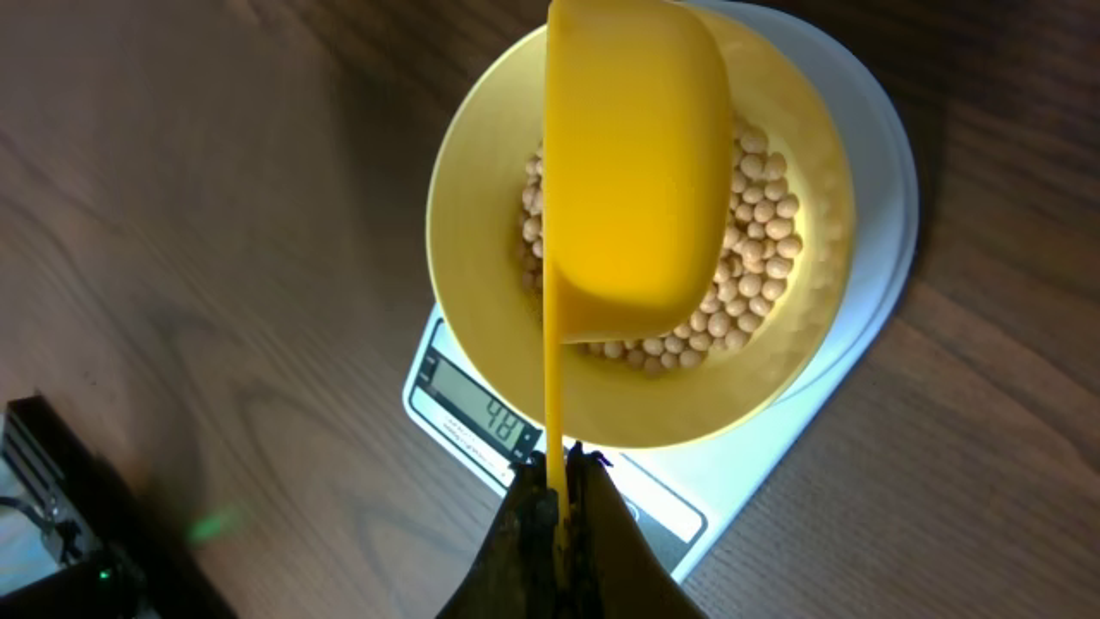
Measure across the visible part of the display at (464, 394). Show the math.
Real size ~ 5.2 cm
Endpoints: (435, 370), (518, 439)
Size in the image = sqrt((518 - 435)**2 + (439 - 370)**2) = 108 px
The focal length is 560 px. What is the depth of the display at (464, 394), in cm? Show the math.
Distance from the camera = focal length * real size / size in the image = 560 * 5.2 / 108 = 27.0 cm
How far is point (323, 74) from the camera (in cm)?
30.0
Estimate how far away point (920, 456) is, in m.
0.193
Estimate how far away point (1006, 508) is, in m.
0.183
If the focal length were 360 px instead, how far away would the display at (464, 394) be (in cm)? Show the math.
Distance from the camera = focal length * real size / size in the image = 360 * 5.2 / 108 = 17.3 cm
